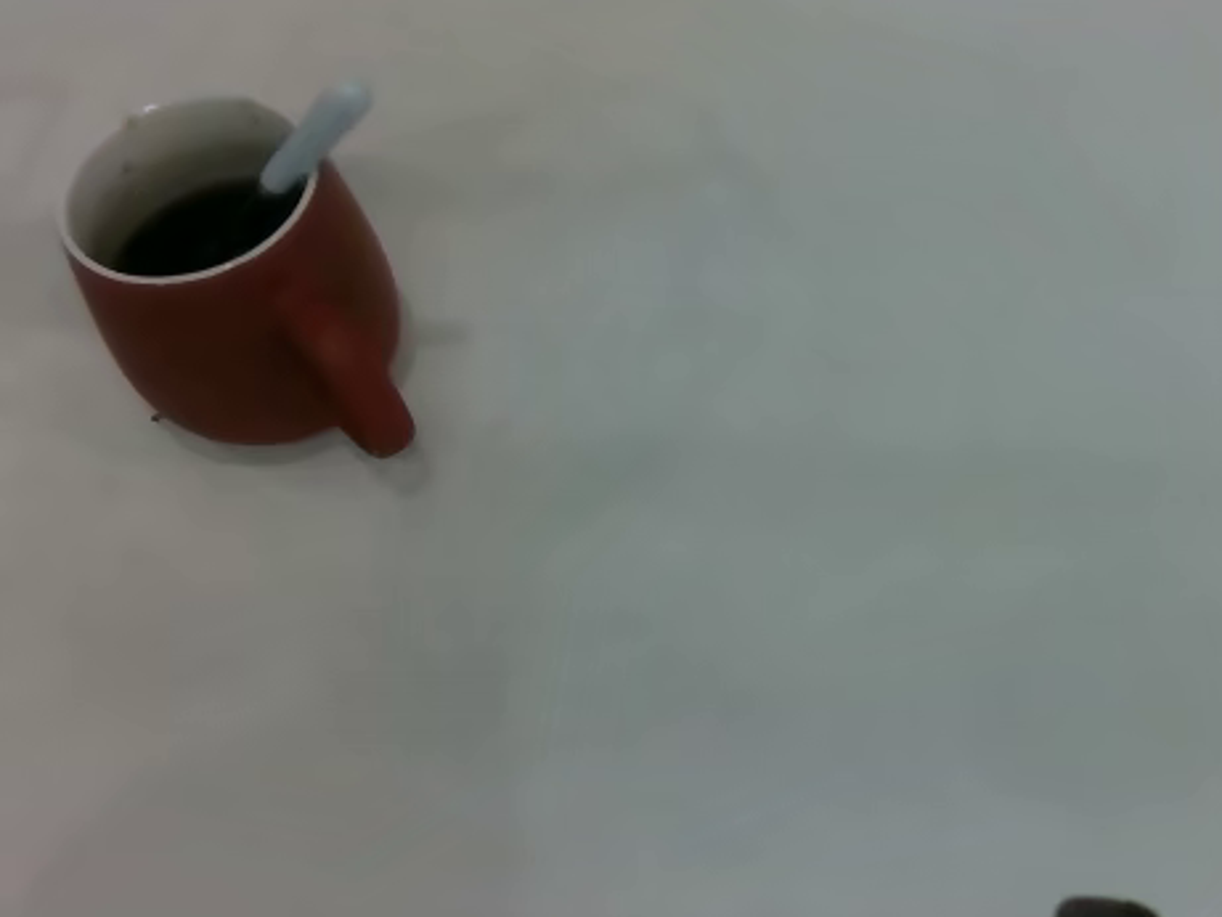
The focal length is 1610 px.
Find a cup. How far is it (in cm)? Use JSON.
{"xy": [269, 348], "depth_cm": 48.7}
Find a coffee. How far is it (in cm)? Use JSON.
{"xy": [221, 221], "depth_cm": 48.7}
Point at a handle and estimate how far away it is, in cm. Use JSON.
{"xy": [345, 356], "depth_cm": 48.9}
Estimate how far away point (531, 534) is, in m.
0.539
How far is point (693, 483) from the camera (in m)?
0.548
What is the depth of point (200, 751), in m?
0.501
